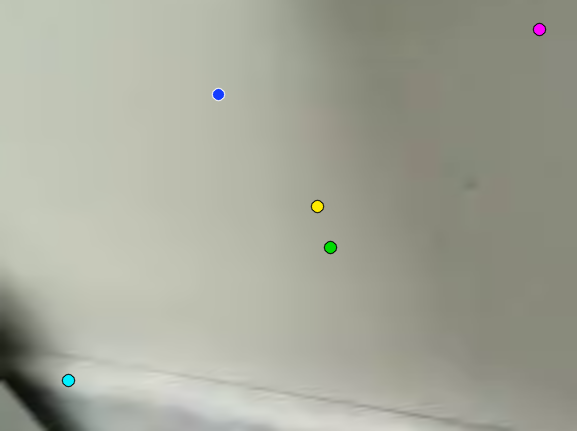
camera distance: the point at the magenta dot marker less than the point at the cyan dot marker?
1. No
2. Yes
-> 2.
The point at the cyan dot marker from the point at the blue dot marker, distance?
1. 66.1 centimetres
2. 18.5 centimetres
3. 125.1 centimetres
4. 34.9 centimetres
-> 4.
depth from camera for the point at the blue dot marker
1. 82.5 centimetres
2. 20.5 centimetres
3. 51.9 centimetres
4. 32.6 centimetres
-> 4.
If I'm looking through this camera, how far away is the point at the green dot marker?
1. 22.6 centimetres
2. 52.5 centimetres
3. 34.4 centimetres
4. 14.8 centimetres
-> 3.
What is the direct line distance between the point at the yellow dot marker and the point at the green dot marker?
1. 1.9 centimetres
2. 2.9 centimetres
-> 2.
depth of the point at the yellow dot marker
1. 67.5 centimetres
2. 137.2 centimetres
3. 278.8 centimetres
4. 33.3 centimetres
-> 4.
